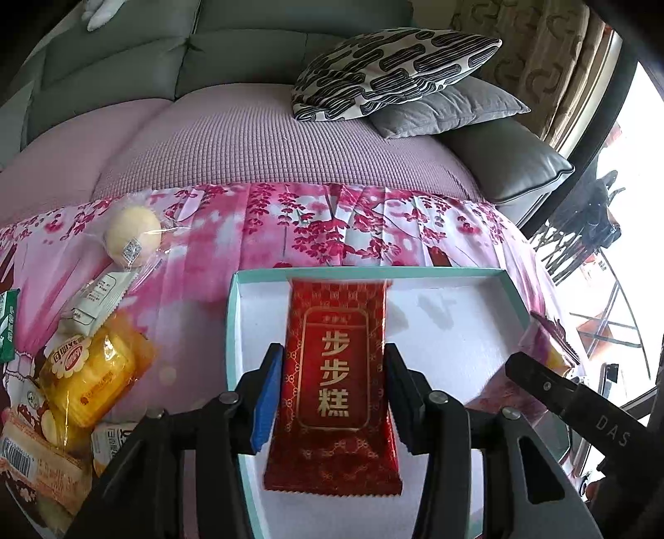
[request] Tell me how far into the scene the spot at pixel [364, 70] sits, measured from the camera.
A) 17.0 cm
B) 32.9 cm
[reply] B
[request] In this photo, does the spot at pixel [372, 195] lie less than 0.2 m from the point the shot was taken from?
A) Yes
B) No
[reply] B
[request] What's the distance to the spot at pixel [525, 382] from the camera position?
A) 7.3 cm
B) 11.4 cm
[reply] B
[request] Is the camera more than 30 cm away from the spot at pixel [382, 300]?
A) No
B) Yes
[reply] A
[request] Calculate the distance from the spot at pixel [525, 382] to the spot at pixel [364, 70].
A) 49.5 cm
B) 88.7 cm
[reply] A
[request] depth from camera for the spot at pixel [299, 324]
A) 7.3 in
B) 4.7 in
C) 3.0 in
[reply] B
